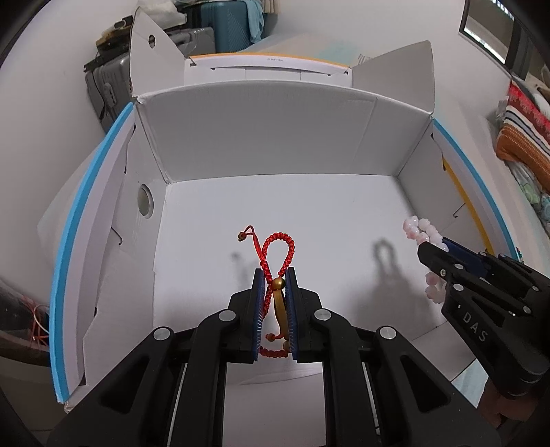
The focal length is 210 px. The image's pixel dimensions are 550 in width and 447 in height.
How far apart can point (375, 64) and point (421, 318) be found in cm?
40.9

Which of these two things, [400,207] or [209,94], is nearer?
[209,94]

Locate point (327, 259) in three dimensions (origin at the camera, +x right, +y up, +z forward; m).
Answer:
(0.054, -0.033, 0.202)

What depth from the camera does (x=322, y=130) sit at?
0.667 ft

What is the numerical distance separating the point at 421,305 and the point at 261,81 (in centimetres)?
27.7

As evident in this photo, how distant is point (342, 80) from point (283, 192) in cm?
31.6

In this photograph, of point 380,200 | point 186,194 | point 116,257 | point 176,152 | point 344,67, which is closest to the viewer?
point 116,257

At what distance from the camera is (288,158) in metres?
0.23

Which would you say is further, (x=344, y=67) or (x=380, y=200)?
(x=344, y=67)

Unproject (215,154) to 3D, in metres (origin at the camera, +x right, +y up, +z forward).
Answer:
(-0.063, 0.076, 0.213)

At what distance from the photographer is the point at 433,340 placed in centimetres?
15.9

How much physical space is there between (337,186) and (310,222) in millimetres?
68

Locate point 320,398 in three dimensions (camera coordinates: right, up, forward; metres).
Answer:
(0.043, -0.154, 0.139)

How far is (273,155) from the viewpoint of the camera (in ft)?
0.74

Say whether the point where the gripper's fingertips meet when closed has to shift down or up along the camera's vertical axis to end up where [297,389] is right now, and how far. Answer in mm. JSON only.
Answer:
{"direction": "down", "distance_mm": 106}

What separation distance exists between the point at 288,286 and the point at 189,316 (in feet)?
0.38

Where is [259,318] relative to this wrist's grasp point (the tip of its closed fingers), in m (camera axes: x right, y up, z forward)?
(-0.006, -0.003, -0.050)

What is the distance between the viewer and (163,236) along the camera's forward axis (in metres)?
0.20

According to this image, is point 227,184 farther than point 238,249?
Yes

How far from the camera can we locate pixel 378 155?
0.24 meters

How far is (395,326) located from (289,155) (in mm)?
218

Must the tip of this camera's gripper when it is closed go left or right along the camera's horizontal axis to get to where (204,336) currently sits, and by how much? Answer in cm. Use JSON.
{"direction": "left", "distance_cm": 2.3}

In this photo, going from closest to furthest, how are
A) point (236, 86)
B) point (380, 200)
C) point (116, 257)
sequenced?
point (116, 257) < point (236, 86) < point (380, 200)

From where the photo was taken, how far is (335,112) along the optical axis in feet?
0.61

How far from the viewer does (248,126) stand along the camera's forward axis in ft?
0.62

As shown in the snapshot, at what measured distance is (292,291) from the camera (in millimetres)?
93

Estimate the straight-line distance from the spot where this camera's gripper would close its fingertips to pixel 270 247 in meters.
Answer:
0.07
